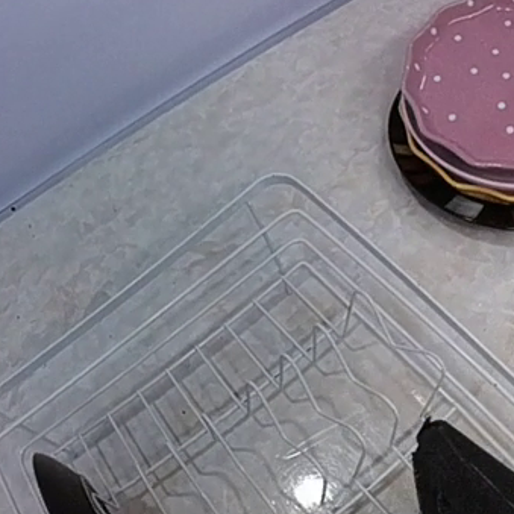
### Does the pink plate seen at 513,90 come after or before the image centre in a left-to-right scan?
After.

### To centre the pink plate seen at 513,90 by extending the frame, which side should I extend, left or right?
Right.

